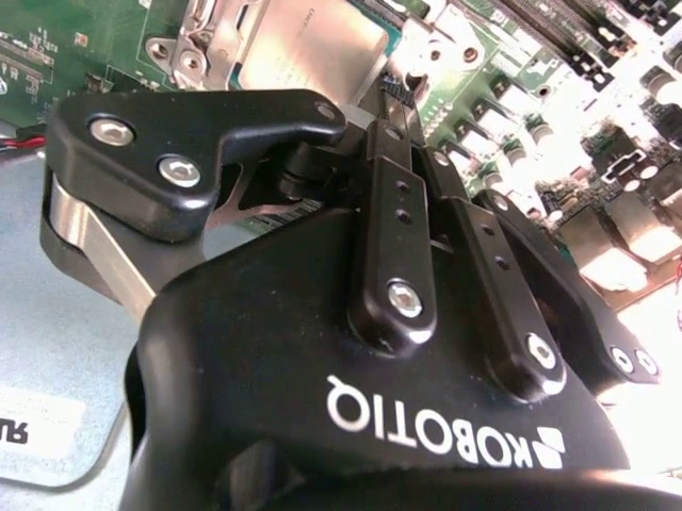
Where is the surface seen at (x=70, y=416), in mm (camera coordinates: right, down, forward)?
(-81, 49, 126)

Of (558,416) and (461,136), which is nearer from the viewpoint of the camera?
(558,416)

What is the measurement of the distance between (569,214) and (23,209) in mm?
227

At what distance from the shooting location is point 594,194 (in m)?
0.19

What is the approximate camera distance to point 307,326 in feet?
0.20

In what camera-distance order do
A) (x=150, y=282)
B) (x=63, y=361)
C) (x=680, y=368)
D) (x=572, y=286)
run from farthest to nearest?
(x=680, y=368)
(x=63, y=361)
(x=572, y=286)
(x=150, y=282)

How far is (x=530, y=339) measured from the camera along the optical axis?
70 mm

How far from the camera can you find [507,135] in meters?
0.17

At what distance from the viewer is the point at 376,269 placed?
68 mm

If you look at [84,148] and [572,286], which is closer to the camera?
[84,148]

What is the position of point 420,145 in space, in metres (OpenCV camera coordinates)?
(0.023, -0.032, 0.123)

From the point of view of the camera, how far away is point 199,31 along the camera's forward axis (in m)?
0.14

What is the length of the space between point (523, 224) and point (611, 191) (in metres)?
0.10

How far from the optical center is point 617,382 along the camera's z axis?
81 millimetres

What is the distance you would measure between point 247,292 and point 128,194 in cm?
2.5

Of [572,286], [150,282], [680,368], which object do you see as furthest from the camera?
[680,368]

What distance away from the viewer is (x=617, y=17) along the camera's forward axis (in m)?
0.13

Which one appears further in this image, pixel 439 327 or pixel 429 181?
pixel 429 181

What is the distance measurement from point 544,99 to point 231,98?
0.398ft

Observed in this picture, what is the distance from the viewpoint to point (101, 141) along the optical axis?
67 millimetres

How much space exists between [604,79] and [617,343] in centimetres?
9.1

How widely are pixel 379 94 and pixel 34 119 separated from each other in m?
0.14

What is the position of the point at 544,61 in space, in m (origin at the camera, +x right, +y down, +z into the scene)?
(0.071, -0.068, 0.147)
